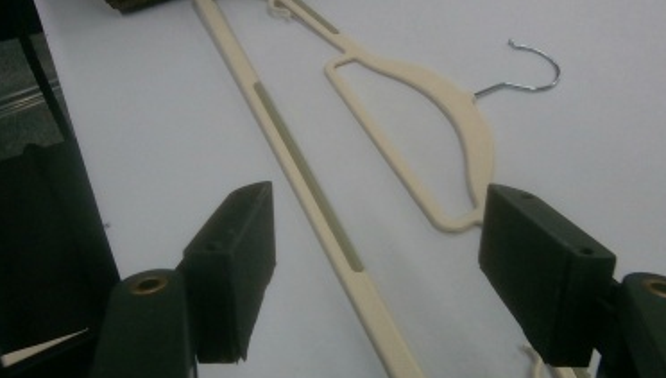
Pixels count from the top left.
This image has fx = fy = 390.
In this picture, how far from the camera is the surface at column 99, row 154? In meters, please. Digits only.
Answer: 0.247
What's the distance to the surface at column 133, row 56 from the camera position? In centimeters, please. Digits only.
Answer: 29.7
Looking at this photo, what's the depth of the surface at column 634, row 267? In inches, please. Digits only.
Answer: 7.6
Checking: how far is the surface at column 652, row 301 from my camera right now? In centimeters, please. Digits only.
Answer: 6.0
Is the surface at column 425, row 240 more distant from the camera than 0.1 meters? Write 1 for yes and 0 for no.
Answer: 1
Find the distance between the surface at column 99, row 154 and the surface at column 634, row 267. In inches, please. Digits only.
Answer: 12.2
